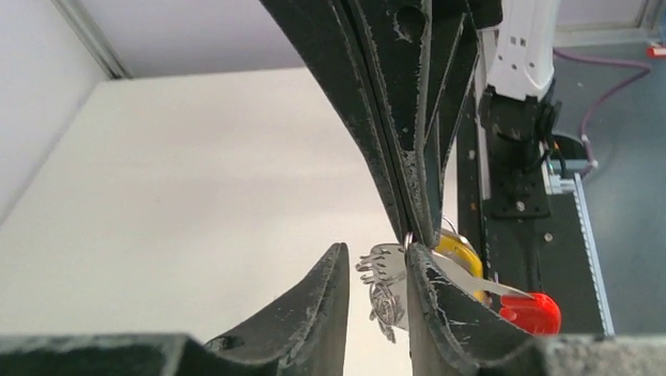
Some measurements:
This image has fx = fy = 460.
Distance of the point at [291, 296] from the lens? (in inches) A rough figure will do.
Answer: approx. 4 in
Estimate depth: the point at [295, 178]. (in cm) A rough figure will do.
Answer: approx. 70 cm
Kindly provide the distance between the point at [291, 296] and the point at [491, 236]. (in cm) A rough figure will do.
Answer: approx. 50 cm
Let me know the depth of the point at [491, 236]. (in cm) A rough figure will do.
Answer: approx. 56 cm
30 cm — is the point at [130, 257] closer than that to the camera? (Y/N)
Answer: N
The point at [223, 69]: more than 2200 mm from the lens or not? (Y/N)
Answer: N
